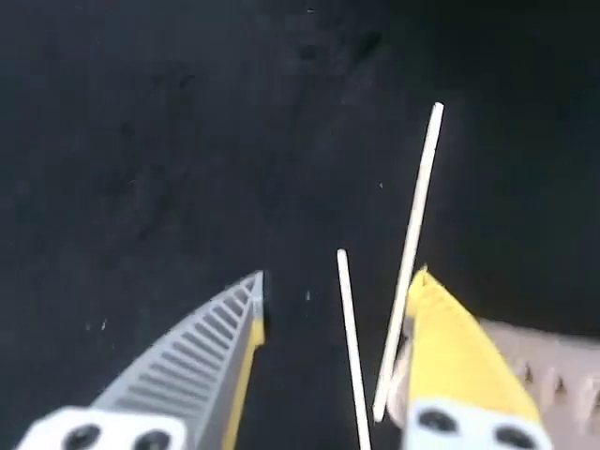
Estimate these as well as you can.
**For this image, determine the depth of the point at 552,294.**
0.274 m.

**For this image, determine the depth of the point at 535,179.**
0.280 m.

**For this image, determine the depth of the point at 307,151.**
0.259 m.

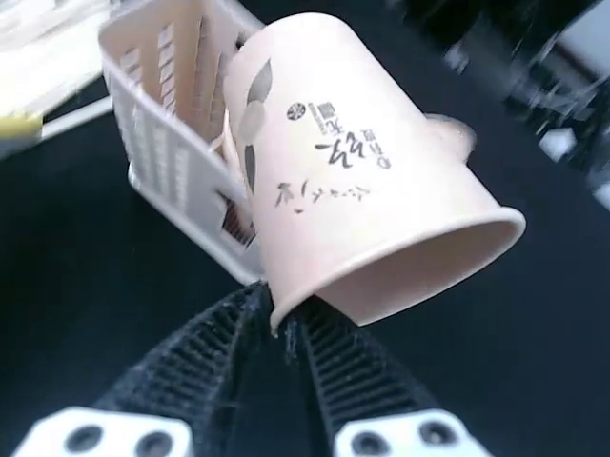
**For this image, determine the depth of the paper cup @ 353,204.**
0.105 m.

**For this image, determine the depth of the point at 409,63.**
0.427 m.

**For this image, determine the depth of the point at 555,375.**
0.384 m.

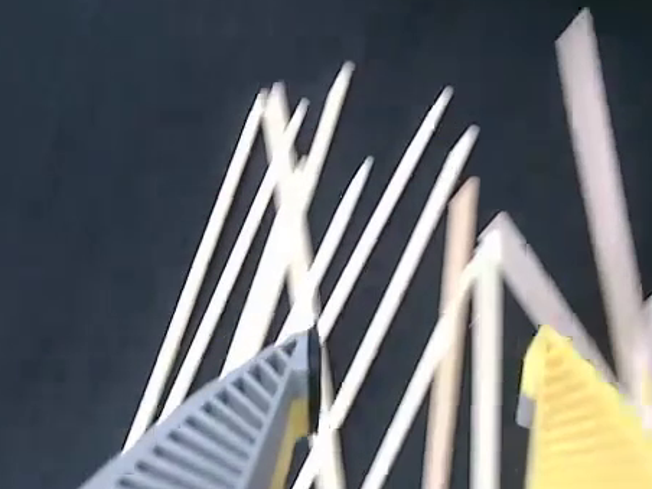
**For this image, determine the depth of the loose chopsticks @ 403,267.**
0.269 m.

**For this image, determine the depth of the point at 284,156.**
0.281 m.

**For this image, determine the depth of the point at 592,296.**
0.264 m.

